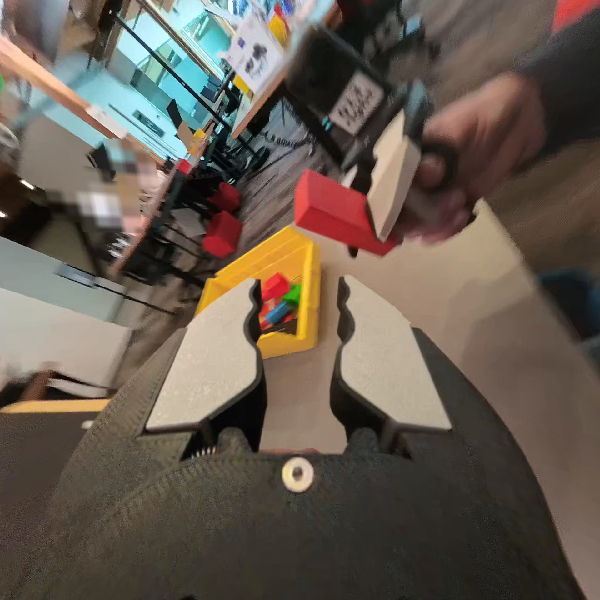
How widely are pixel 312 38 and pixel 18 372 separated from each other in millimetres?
4610

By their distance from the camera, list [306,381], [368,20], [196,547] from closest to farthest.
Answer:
[196,547] → [306,381] → [368,20]

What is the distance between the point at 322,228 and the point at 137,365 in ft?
13.400

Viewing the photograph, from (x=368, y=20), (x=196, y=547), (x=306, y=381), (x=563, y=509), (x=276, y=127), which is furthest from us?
(x=276, y=127)

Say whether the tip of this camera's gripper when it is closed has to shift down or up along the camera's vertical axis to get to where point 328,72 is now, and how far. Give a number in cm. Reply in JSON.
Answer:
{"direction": "up", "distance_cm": 16.6}

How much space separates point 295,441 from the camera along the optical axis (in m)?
0.374

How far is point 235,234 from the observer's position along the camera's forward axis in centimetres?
284.4

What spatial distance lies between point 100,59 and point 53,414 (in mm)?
7532

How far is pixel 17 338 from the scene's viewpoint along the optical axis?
3.359 metres

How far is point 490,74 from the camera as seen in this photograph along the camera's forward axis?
4.364 ft

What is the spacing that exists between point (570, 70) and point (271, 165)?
3.439 meters

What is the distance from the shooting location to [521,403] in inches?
9.00

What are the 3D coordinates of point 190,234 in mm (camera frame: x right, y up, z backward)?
(-1561, 937, -3587)

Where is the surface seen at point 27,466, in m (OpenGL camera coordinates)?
(-0.337, -0.206, -0.311)

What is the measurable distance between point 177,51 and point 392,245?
720.9 cm

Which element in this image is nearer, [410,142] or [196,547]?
[196,547]

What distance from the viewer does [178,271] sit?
2.484 m

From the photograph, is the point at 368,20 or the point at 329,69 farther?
the point at 368,20

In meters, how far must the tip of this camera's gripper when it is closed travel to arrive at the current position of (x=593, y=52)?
0.246

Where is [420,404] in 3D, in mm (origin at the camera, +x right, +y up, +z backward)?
(31, -27, -66)

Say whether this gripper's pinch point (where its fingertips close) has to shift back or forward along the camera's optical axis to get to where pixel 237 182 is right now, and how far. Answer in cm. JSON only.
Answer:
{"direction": "forward", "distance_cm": 382.9}

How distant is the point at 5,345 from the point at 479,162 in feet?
16.517

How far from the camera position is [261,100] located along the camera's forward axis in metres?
1.330

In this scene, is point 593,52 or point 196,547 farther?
point 593,52

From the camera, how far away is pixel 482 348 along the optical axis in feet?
0.873

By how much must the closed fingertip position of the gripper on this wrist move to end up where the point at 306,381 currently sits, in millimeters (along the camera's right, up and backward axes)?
(11, -143, -265)

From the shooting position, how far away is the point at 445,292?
0.317 meters
